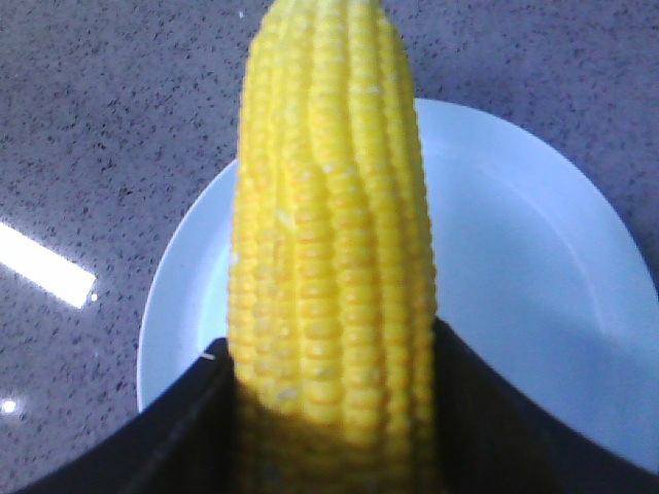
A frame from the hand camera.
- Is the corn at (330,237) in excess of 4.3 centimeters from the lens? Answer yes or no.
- yes
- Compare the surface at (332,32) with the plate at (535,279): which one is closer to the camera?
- the surface at (332,32)
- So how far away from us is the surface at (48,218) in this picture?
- 26.5 centimeters
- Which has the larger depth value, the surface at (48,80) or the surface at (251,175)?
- the surface at (48,80)
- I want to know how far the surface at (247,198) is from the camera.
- 10.4 centimeters
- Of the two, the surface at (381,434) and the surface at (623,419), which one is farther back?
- the surface at (623,419)
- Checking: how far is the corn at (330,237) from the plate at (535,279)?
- 11.9 centimeters
